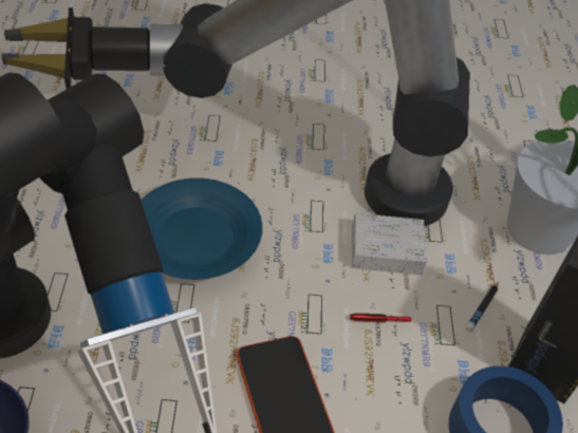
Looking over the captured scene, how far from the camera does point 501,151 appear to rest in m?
1.110

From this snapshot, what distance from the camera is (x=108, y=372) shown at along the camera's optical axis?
2.712 ft

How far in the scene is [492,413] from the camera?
83.4 cm

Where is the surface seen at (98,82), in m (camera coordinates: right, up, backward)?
(-0.175, 0.123, -0.695)

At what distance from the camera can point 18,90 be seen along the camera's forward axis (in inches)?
21.84

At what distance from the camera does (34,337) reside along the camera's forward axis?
830mm

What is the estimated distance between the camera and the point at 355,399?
0.831 m

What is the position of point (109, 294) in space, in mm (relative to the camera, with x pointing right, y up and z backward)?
(-155, -67, -653)

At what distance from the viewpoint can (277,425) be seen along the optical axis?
2.607ft

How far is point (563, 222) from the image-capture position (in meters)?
0.922

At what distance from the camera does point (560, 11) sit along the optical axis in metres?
1.363

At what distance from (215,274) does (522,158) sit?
39.8 centimetres

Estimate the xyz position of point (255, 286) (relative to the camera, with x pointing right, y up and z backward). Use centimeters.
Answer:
(-4.1, -8.4, -91.8)

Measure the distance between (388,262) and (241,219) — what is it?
19.2 centimetres

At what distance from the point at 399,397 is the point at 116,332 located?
338 mm
